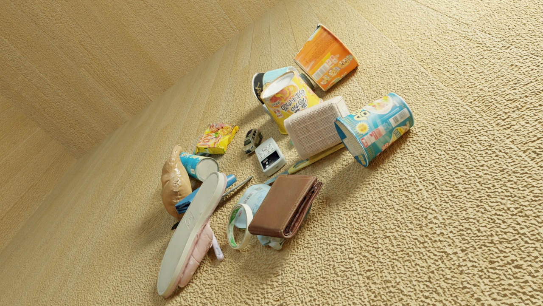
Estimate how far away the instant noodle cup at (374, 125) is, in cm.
67.1
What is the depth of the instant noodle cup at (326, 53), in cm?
100.8
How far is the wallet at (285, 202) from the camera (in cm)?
66.8
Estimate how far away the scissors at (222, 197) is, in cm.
92.5
